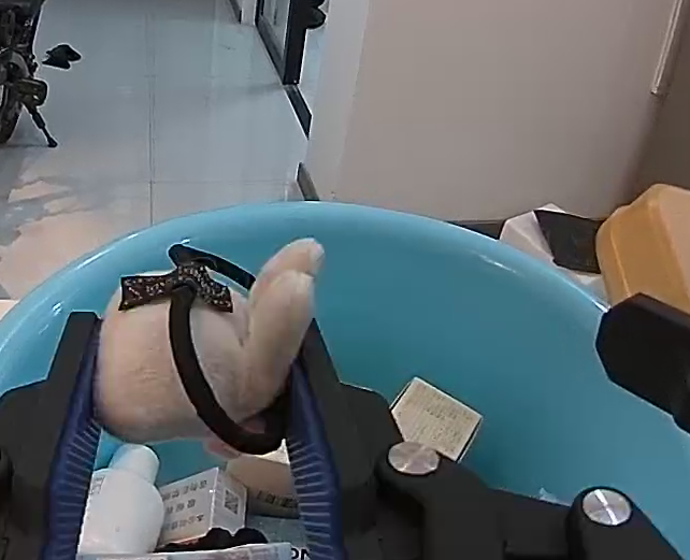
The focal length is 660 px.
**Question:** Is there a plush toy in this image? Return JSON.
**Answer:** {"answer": true}

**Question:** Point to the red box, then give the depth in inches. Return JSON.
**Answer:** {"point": null, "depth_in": null}

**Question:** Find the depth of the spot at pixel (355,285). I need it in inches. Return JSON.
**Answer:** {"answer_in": 13.3}

